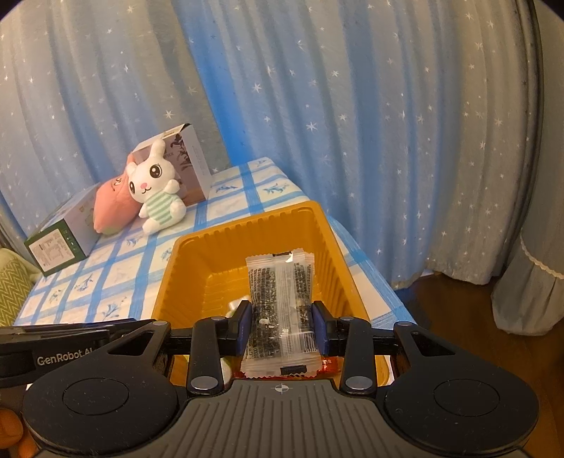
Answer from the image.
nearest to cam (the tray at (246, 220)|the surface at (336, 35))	the tray at (246, 220)
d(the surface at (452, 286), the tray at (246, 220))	1176 mm
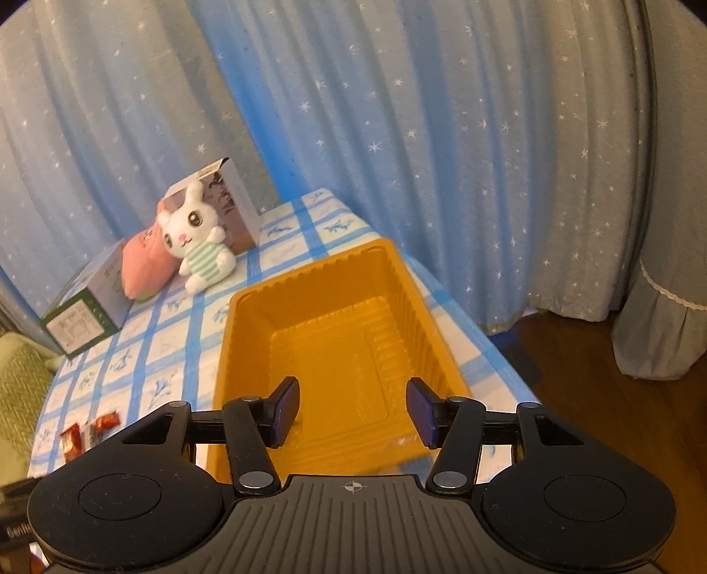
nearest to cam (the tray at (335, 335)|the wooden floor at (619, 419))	the tray
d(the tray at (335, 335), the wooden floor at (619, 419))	1074 mm
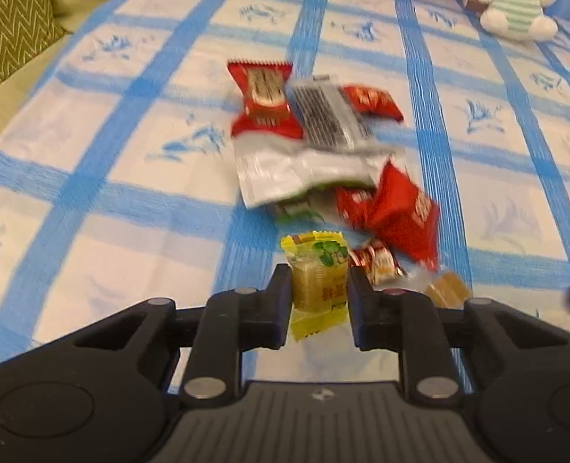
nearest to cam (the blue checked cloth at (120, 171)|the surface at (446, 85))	the blue checked cloth at (120, 171)
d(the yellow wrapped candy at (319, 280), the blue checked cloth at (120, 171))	166 mm
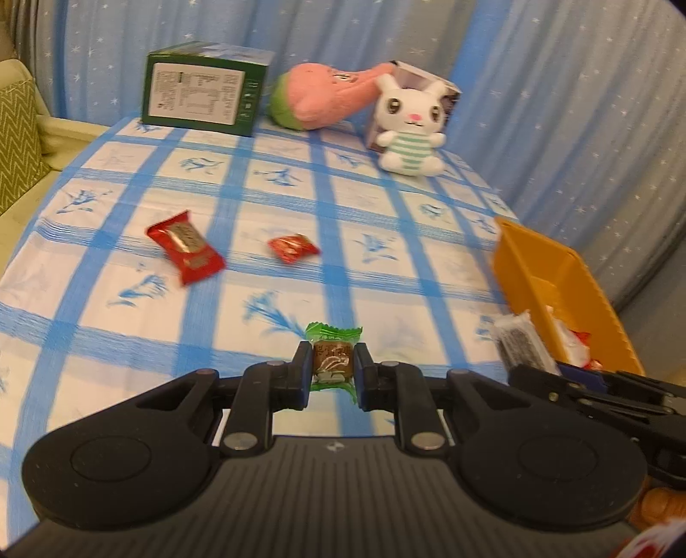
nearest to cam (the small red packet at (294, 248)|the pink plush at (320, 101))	the small red packet
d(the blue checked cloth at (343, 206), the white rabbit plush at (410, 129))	213 mm
